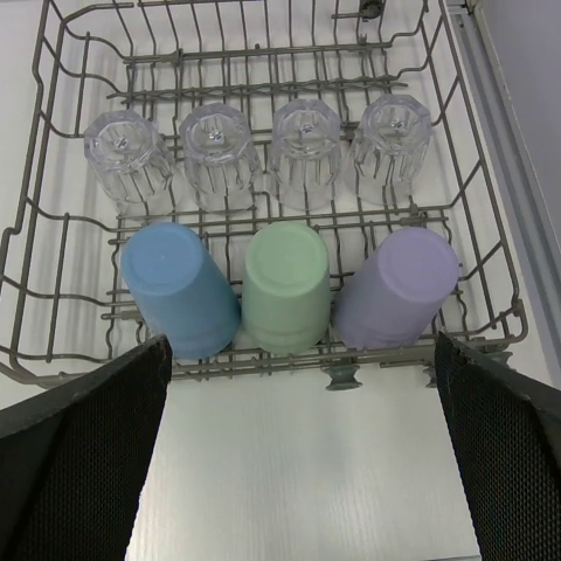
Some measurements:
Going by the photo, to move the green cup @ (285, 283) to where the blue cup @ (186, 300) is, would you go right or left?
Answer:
left
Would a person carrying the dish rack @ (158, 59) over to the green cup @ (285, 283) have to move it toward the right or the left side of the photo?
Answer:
right
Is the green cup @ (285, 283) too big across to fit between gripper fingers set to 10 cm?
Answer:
no
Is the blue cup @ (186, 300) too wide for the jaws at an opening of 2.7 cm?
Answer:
yes
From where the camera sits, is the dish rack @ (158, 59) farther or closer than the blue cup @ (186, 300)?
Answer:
farther
